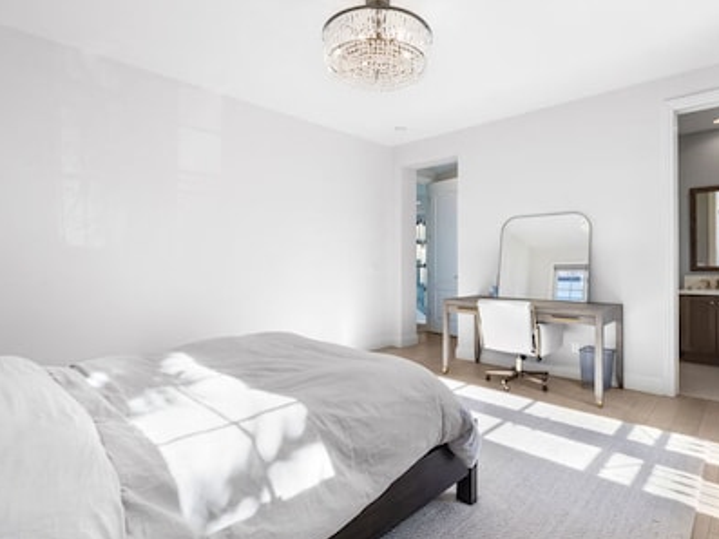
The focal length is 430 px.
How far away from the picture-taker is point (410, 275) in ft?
18.5

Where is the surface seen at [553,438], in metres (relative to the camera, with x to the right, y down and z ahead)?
(1.24, 1.06, 2.66)

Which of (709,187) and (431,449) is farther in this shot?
(709,187)

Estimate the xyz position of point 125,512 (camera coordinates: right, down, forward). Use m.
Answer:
(-0.54, 0.56, 1.08)

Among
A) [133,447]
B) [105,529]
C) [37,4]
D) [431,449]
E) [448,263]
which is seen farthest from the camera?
[448,263]

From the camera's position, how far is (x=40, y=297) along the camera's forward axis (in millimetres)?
3091

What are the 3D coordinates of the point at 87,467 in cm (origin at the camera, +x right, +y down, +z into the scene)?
(-63, 46, 109)

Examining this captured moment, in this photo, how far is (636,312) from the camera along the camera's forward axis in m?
3.50

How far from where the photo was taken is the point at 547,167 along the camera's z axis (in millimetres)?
4014

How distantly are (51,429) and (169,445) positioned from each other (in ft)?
0.95

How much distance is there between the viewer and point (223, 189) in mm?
3977

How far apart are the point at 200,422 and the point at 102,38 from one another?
2845 millimetres

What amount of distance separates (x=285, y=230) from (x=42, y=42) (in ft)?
7.47

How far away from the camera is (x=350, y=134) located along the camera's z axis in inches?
196

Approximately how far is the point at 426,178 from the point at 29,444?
6.11 metres

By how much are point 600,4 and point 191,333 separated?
3802 mm

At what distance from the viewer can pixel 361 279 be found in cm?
515

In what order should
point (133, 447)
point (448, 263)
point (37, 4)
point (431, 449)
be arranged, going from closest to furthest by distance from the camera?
point (133, 447)
point (431, 449)
point (37, 4)
point (448, 263)

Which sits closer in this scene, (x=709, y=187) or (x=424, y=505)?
(x=424, y=505)

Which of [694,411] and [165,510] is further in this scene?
[694,411]

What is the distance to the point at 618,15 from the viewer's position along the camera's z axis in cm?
242

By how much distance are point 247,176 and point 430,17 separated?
2268 mm

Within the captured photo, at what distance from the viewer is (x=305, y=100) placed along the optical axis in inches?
157
